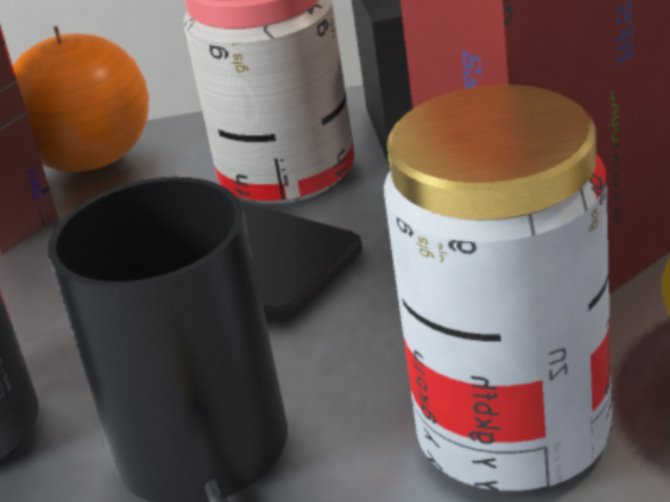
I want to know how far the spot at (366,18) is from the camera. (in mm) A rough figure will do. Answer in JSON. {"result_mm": 680}
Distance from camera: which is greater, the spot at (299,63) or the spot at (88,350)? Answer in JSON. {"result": "spot at (299,63)"}
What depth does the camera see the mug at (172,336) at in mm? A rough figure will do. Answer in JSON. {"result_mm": 475}
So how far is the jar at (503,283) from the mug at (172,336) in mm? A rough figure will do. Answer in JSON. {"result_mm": 124}
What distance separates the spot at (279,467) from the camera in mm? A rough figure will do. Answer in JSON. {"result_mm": 532}
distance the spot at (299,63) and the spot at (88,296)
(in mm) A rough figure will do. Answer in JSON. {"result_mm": 227}
